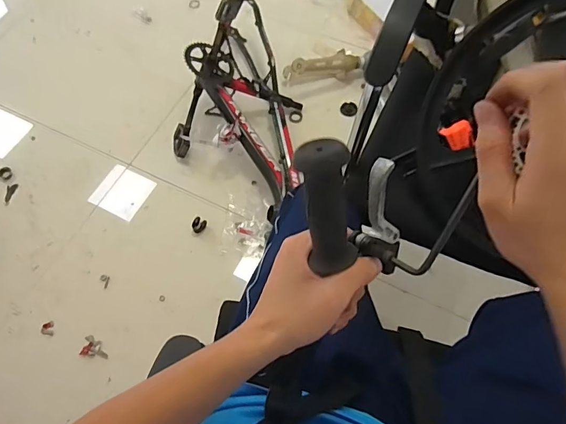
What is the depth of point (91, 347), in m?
1.102
